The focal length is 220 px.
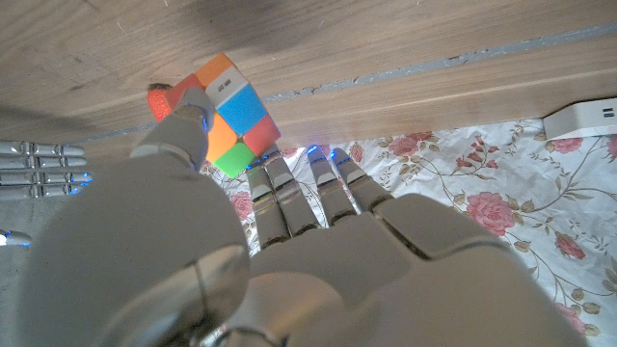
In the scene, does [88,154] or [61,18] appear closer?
[61,18]

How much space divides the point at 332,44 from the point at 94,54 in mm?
246

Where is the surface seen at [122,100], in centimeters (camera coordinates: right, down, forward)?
(-26.6, -10.5, 31.7)

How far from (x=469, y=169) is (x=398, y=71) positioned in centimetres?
29.9

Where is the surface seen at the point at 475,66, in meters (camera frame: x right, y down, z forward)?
(0.213, -0.127, 0.267)

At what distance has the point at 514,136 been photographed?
442mm

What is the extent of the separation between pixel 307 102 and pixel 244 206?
0.381 m

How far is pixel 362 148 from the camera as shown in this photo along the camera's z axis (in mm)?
530

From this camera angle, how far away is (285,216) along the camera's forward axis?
0.122 metres

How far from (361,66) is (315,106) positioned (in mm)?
110

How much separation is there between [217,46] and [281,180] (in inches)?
6.52

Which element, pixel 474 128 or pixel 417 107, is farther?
pixel 474 128

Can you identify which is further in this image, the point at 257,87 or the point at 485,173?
the point at 485,173

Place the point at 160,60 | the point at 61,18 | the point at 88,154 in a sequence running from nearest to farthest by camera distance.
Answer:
the point at 61,18, the point at 160,60, the point at 88,154

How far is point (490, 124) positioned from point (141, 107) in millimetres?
661

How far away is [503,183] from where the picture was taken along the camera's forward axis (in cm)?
41.9

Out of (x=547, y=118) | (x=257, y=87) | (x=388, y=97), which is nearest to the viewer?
(x=257, y=87)

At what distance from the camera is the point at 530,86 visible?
0.314 metres

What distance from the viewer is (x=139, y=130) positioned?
1.408ft

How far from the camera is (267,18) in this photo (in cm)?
19.1

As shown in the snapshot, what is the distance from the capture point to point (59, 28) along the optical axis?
7.61 inches

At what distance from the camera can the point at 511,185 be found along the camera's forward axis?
1.363 ft

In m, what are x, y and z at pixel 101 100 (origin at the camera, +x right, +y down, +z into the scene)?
(-0.295, -0.104, 0.315)
